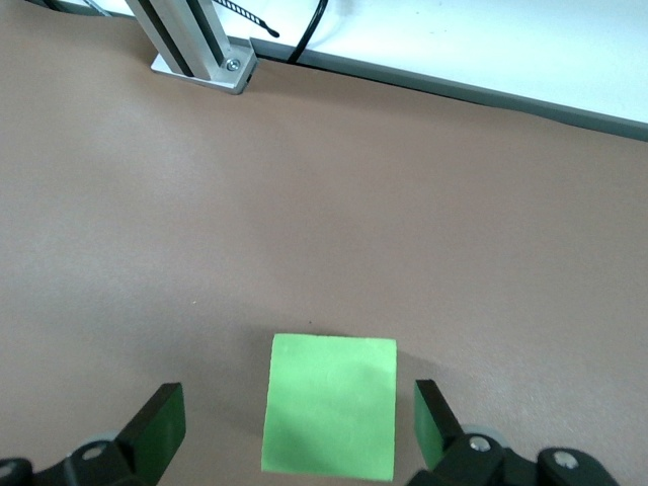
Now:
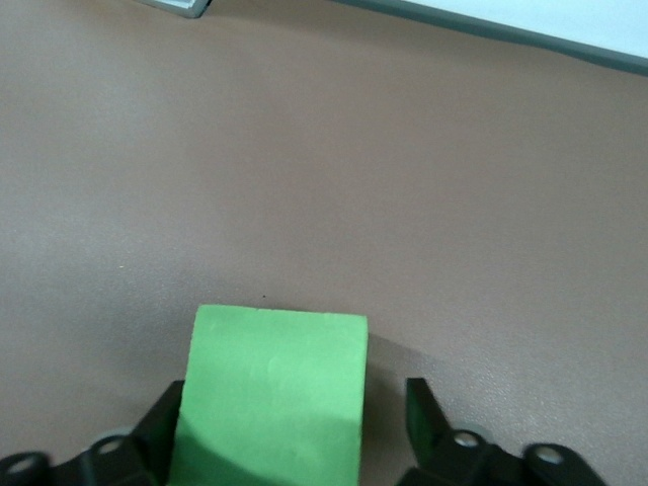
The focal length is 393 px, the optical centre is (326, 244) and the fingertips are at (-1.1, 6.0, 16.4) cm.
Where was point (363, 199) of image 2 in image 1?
[384, 241]
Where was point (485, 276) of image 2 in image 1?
[484, 300]
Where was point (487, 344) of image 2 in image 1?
[487, 354]
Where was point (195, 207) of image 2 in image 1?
[250, 251]
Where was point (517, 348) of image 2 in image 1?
[511, 356]
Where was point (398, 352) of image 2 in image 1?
[418, 363]
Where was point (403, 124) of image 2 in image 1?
[414, 178]
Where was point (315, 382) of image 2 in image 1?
[363, 387]
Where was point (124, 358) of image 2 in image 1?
[203, 376]
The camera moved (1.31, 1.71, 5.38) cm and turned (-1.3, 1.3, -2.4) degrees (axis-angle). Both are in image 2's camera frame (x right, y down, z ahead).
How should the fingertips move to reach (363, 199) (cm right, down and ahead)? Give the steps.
Match in image 1: (384, 241)
Lens distortion: small
Corrected for the turn = (384, 241) rotated by (1.3, -1.3, 2.4) degrees = (375, 234)
Disparity in y = 234 - 199 = 35 px
Pixels from centre = 234 - 244 = -10 px
Depth = (focal length · move down - pixels from centre · move ahead) / disparity = (393 · 1.71 - (-10) · 5.38) / 35 = (672.03 - (-53.8)) / 35 = 725.83 / 35 = 20.7 cm
Right of the camera = (x - centre x) · depth / focal length = (363 - 326) · 20.7 / 393 = 1.9 cm
Down from the camera = (y - centre y) · depth / focal length = (199 - 244) · 20.7 / 393 = -2.4 cm
Offset = (right, down, depth) - fingertips = (1.9, -2.4, 20.7) - (-1.1, 6.0, 16.4) = (3.0, -8.4, 4.3) cm
Between the fingers? no
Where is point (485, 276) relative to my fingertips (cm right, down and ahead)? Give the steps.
Match in image 1: (484, 300)
Lens distortion: small
Corrected for the turn = (484, 300) rotated by (1.3, -1.3, 2.4) degrees = (471, 297)
Disparity in y = 297 - 276 = 21 px
Pixels from centre = 297 - 244 = 53 px
Depth = (focal length · move down - pixels from centre · move ahead) / disparity = (393 · 1.71 - 53 · 5.38) / 21 = (672.03 - 285.14) / 21 = 386.89 / 21 = 18.4 cm
Right of the camera = (x - centre x) · depth / focal length = (485 - 326) · 18.4 / 393 = 7.4 cm
Down from the camera = (y - centre y) · depth / focal length = (276 - 244) · 18.4 / 393 = 1.5 cm
Offset = (right, down, depth) - fingertips = (7.4, 1.5, 18.4) - (-1.1, 6.0, 16.4) = (8.5, -4.5, 2.0) cm
Between the fingers? no
